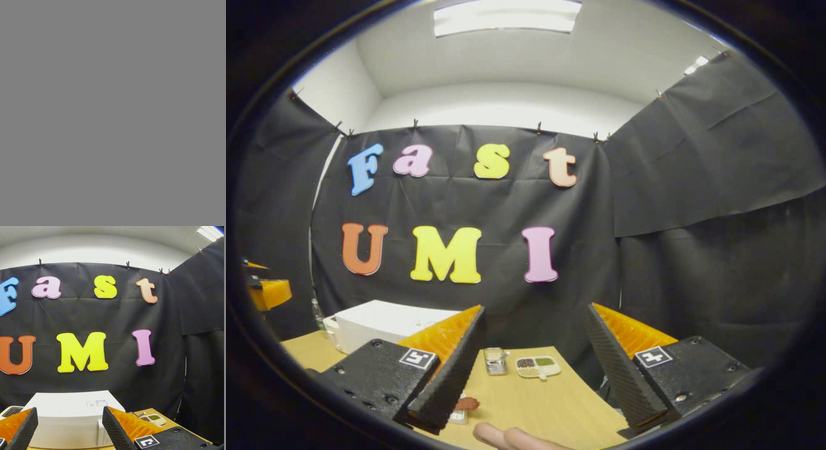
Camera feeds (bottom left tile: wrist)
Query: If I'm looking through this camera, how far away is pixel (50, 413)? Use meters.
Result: 0.401
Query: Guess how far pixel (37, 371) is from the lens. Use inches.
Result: 31.4
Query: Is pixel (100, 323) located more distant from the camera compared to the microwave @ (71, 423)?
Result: yes
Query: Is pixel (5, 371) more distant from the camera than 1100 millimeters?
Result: no
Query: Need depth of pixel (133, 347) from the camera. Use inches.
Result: 40.3
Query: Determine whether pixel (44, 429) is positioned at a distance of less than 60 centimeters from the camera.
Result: yes
